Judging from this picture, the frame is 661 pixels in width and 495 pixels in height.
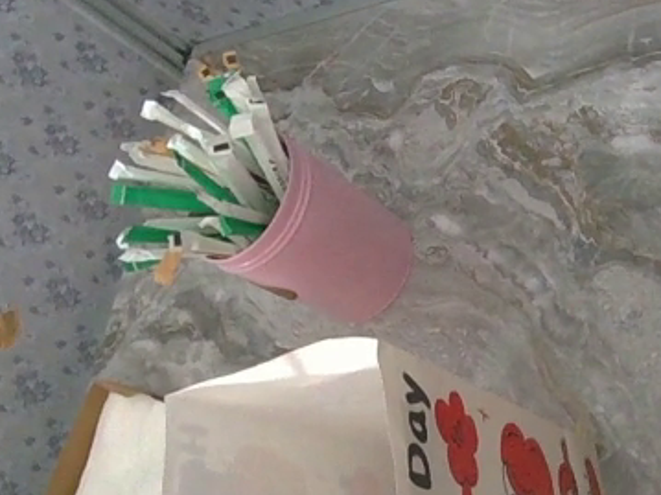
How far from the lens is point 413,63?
27.02 inches

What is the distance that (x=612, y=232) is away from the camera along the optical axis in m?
0.501

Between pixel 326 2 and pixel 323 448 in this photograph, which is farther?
pixel 326 2

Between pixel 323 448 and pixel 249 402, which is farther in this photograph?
pixel 323 448

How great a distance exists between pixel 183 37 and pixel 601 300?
0.691 m

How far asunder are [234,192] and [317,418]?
186 millimetres

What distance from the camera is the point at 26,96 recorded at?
0.841 metres

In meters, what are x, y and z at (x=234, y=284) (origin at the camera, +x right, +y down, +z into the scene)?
(-0.096, 0.037, 0.727)

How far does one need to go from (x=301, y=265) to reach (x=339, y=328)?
0.118 metres

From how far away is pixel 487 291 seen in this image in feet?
1.791

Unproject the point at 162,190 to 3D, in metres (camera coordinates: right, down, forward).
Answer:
(-0.121, -0.041, 0.524)

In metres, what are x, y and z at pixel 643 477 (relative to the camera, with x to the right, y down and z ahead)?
(0.191, 0.141, 0.431)

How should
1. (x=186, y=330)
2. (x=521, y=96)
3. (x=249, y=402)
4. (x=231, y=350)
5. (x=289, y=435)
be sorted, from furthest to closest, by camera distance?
(x=186, y=330) > (x=231, y=350) > (x=521, y=96) > (x=289, y=435) > (x=249, y=402)

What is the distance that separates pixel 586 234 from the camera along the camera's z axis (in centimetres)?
51.3

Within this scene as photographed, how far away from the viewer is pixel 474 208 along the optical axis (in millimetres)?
581

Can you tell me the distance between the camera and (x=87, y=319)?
893mm

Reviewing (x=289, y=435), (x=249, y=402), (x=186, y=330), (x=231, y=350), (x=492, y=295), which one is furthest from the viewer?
(x=186, y=330)

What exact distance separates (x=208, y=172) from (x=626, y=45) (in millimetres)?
335

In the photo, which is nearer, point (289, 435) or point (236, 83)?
point (289, 435)

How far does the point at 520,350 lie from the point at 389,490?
144 mm

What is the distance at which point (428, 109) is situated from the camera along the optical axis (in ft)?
2.140

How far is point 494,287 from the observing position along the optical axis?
0.544 meters
